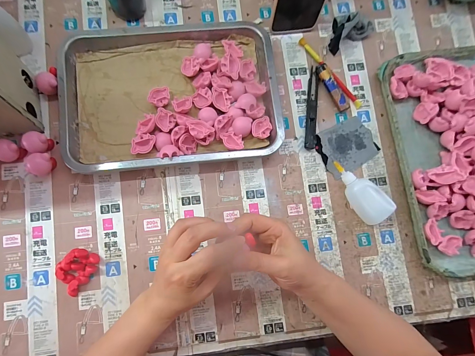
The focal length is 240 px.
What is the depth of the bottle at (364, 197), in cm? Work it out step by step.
Edges: (333, 162), (388, 218)
True size across the view ≈ 11.4 cm
Size in pixels = √((388 - 333)² + (218 - 162)²) = 78 px
Depth = focal length · true size / size in pixels = 240 · 11.4 / 78 = 35.1 cm
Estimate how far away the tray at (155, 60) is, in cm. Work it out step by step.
Edges: (58, 107), (277, 89)
True size across the view ≈ 32.5 cm
Size in pixels = √((277 - 58)² + (107 - 89)²) = 220 px
Depth = focal length · true size / size in pixels = 240 · 32.5 / 220 = 35.5 cm
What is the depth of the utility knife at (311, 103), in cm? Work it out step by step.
Edges: (314, 67), (309, 150)
True size across the view ≈ 13.0 cm
Size in pixels = √((314 - 309)² + (150 - 67)²) = 83 px
Depth = focal length · true size / size in pixels = 240 · 13.0 / 83 = 37.6 cm
